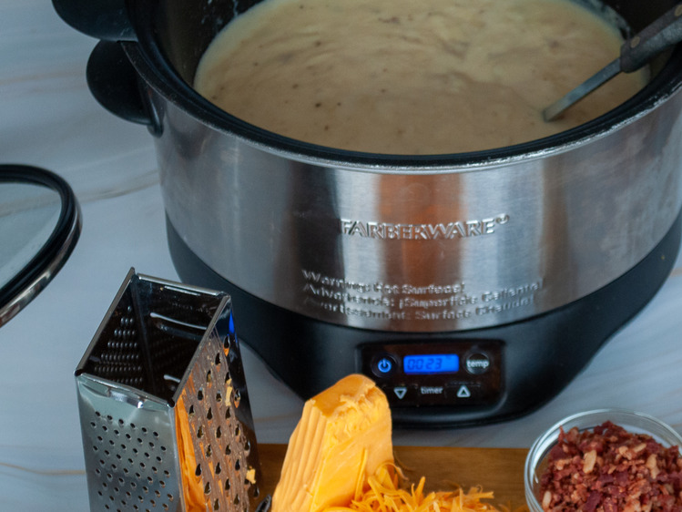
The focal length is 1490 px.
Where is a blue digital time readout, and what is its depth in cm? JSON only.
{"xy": [431, 363], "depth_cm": 87.3}
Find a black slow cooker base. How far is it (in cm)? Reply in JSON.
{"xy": [521, 341], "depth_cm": 87.5}
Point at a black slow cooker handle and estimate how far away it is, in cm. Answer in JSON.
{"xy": [119, 86], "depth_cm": 87.6}
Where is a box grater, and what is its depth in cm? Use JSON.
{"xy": [167, 404], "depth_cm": 74.4}
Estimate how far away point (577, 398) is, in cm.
94.6
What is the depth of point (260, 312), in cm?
88.5
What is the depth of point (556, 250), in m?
0.840
